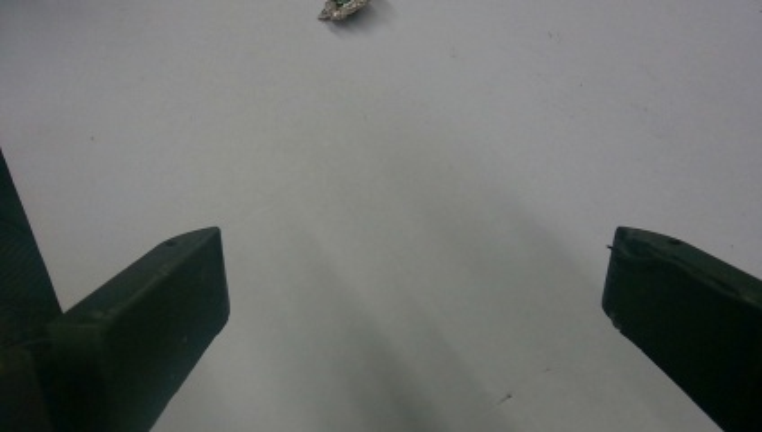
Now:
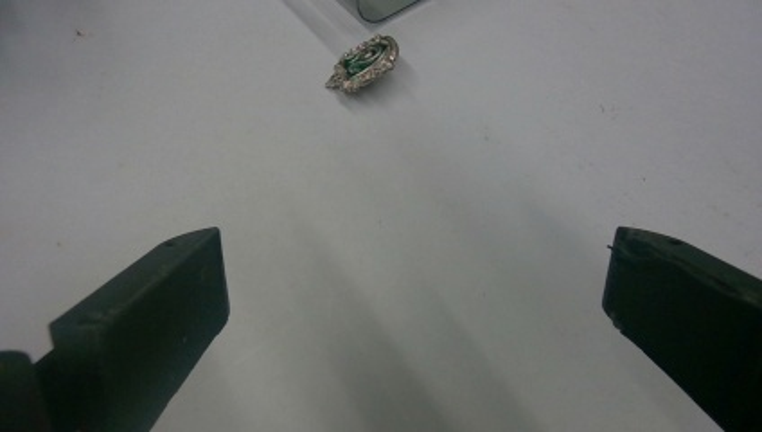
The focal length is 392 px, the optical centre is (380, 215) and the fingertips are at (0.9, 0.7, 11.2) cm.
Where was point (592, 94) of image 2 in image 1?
[541, 22]
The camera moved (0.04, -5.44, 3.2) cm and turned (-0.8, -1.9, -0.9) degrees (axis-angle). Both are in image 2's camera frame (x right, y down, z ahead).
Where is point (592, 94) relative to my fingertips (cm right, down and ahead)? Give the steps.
In image 1: (541, 22)
Lens distortion: small
Corrected for the turn = (541, 22) rotated by (0.8, 1.9, 0.9) degrees = (561, 15)
Disparity in y = 15 - 94 = -79 px
Pixels from centre = 15 - 215 = -200 px
Depth = (focal length * move down - pixels from centre * move ahead) / disparity = (392 * (-5.44) - (-200) * 3.2) / (-79) = (-2132.48 - (-640)) / (-79) = -1492.48 / (-79) = 18.9 cm
Right of the camera = (x - centre x) * depth / focal length = (592 - 380) * 18.9 / 392 = 10.2 cm
Down from the camera = (y - centre y) * depth / focal length = (94 - 215) * 18.9 / 392 = -5.8 cm
From the fingertips = (right, down, depth) - fingertips = (10.2, -5.8, 18.9) - (0.9, 0.7, 11.2) = (9.3, -6.5, 7.7) cm
Is that point where the fingertips would close? no
